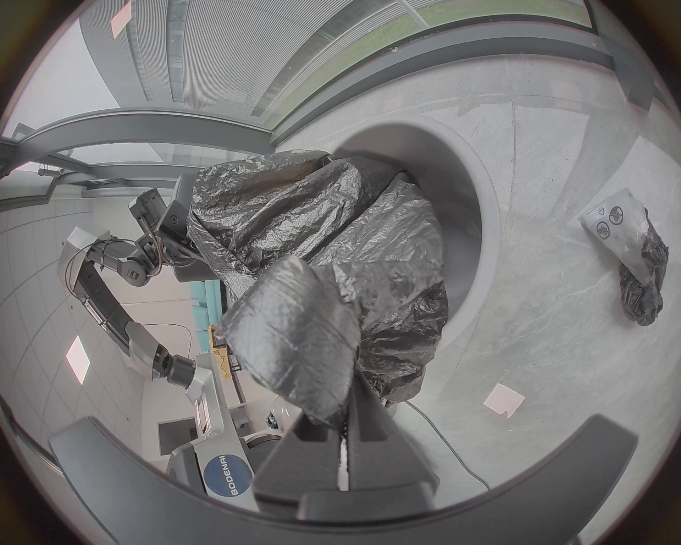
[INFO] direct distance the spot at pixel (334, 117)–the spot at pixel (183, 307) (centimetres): 455
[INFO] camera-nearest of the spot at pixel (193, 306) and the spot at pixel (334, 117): spot at pixel (334, 117)
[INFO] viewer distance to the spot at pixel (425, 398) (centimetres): 34
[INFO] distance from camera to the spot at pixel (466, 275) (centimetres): 28
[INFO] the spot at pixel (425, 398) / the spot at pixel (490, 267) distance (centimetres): 40
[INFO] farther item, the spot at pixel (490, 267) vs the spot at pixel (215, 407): spot at pixel (215, 407)
